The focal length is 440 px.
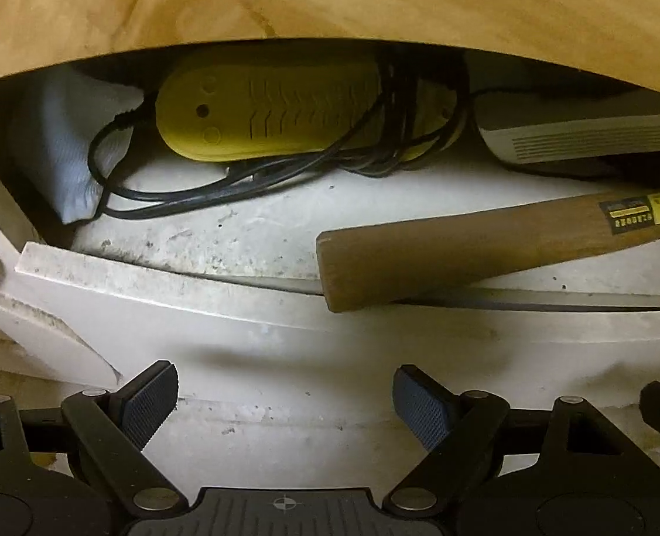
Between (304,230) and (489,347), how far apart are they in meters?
0.096

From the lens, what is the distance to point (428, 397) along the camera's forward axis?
11.6 cm

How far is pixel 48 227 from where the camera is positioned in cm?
17.5

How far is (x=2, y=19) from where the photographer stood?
0.063 metres

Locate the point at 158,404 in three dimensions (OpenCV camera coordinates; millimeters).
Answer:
(-50, 41, 118)

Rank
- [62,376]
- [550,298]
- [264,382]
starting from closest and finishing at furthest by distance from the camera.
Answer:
[550,298], [264,382], [62,376]

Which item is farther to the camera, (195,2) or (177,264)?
(177,264)

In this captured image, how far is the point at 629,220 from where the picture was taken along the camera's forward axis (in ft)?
0.563

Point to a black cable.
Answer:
(192, 195)

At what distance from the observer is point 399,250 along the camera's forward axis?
6.36 inches

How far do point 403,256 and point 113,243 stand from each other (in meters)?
0.131

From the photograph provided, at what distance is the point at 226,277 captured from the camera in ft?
0.596

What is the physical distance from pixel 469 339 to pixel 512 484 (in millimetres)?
109

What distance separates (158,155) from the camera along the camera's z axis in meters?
0.207

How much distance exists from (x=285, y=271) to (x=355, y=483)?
8.21 inches

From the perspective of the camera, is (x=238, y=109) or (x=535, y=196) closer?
(x=238, y=109)

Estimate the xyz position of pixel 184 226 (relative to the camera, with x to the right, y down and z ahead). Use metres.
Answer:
(-0.067, -0.019, 0.193)

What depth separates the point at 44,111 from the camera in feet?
0.503
